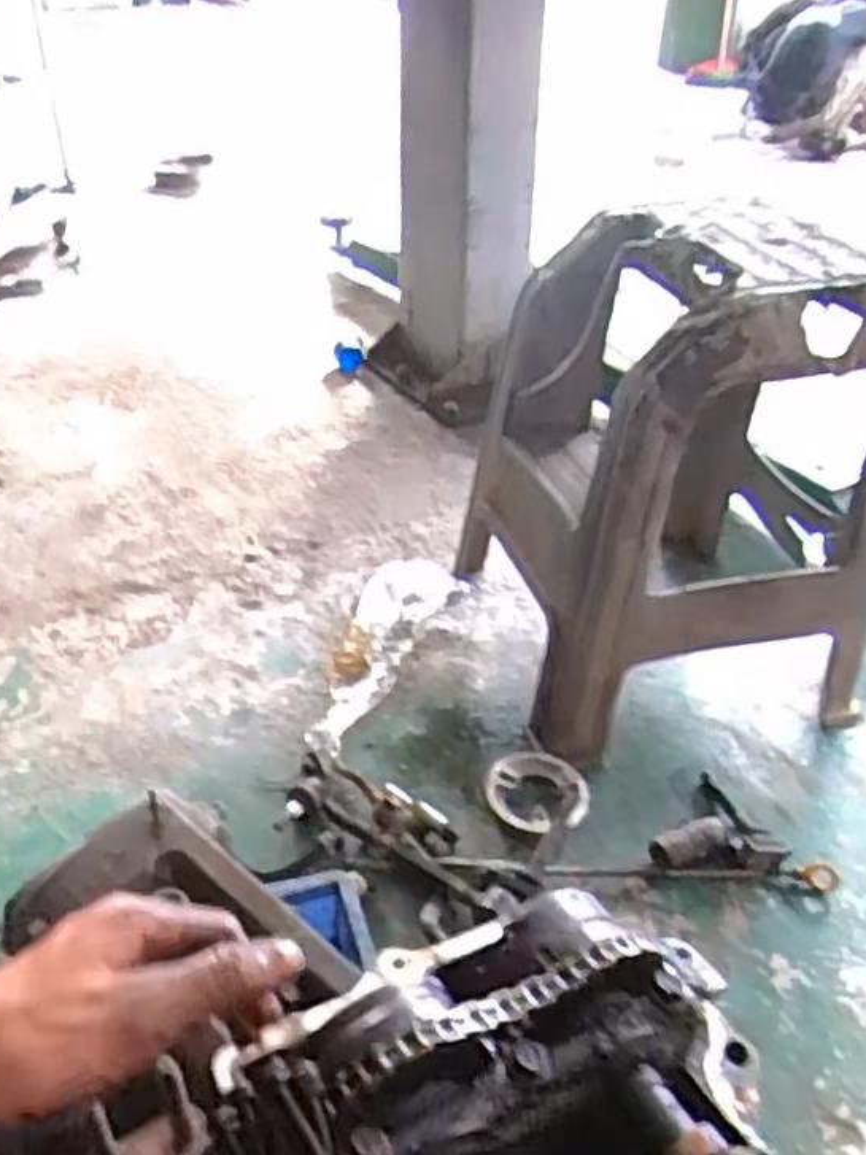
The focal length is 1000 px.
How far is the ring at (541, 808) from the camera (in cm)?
123.1
